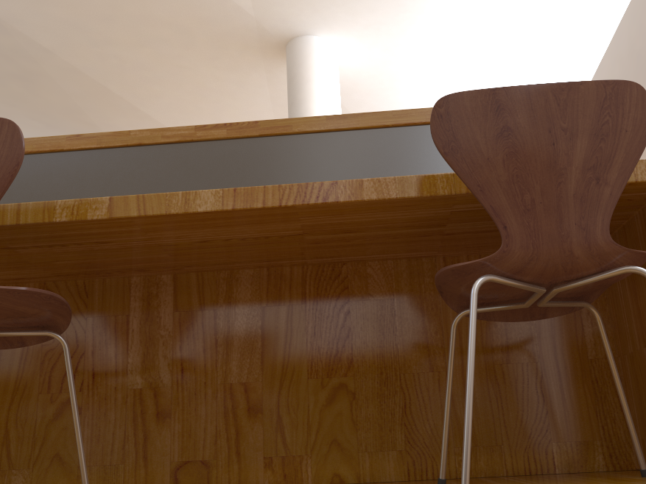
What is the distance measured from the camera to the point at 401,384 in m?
1.64

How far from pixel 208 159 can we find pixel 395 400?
870 mm

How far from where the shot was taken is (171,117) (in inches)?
271

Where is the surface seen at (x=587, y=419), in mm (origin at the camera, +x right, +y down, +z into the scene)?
(645, 434, 1577)

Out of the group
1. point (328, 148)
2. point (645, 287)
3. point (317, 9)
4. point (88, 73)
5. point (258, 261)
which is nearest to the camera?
point (645, 287)

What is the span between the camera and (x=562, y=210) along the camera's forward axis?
112 centimetres

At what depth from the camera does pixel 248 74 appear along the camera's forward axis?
19.4 feet

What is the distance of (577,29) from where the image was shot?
14.1ft

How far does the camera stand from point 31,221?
135cm

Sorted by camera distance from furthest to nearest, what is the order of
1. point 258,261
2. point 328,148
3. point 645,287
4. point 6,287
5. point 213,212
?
point 328,148, point 258,261, point 645,287, point 213,212, point 6,287

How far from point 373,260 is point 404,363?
0.92ft

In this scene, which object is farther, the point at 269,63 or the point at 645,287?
the point at 269,63

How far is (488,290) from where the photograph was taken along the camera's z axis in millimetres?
1217

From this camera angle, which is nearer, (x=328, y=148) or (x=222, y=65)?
(x=328, y=148)

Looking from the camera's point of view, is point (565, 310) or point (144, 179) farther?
point (144, 179)

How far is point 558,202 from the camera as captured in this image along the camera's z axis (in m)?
1.12

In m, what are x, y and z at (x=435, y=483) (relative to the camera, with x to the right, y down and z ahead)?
(0.25, 0.53, 1.42)

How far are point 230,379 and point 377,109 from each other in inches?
196

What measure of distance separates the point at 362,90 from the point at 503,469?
486cm

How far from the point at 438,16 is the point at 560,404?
12.9 ft

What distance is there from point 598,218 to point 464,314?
357 millimetres

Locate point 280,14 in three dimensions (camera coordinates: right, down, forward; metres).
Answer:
(-0.33, -1.74, 5.03)

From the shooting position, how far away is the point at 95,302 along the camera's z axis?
5.78 feet
